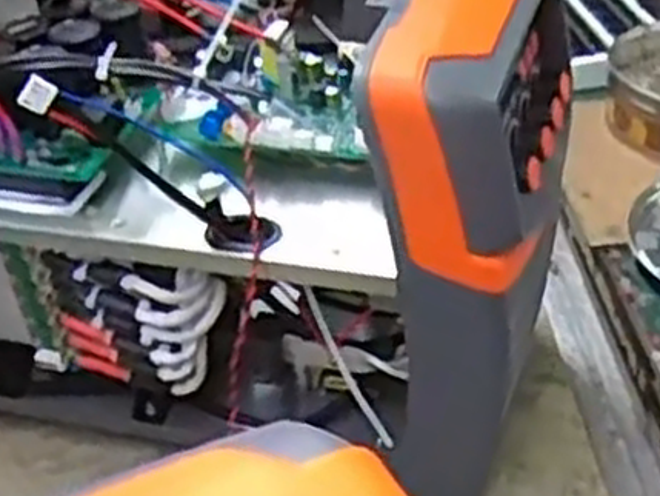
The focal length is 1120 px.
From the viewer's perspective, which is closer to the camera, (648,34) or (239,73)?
(239,73)

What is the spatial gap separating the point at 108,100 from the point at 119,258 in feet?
0.344

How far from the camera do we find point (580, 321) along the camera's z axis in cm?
89.6

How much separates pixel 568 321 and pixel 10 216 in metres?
0.438

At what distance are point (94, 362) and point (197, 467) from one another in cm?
44.6

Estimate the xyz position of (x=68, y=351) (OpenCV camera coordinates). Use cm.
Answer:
(-17.8, 7.1, 79.0)

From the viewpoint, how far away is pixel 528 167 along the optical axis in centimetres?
62.4

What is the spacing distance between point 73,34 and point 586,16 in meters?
0.640

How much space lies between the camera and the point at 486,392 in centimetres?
69.6

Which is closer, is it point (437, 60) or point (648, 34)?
point (437, 60)

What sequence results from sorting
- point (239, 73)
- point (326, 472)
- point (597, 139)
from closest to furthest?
point (326, 472) < point (239, 73) < point (597, 139)

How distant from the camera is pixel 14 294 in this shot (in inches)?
31.47

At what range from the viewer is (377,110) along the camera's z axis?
1.859 feet

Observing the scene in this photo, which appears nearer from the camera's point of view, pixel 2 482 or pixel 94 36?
pixel 94 36

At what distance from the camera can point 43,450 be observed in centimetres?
83.7

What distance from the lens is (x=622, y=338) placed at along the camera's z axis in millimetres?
862

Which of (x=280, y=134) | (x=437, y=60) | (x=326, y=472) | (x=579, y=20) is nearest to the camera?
(x=326, y=472)

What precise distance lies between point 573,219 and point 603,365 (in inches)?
6.65

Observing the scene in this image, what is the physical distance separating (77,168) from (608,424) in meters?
0.417

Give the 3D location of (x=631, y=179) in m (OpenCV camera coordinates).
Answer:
(0.271, -0.062, 0.994)

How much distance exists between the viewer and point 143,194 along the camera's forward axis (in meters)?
0.691

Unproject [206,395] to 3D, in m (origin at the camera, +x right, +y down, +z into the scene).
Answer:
(-0.084, 0.101, 0.787)

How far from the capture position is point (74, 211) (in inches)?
28.11
